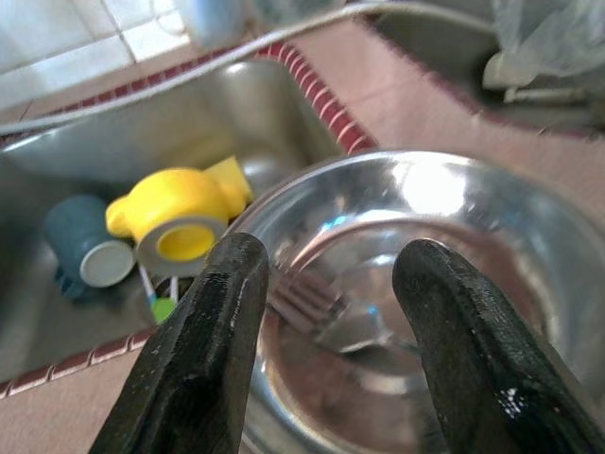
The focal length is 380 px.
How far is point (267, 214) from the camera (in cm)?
17.9
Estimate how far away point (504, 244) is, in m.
0.158
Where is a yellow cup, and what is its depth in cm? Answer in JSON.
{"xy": [217, 193], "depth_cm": 40.2}
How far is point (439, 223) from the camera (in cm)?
17.8
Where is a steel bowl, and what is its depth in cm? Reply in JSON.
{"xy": [341, 219], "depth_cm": 18.9}
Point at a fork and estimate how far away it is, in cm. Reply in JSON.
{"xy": [316, 309], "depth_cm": 16.7}
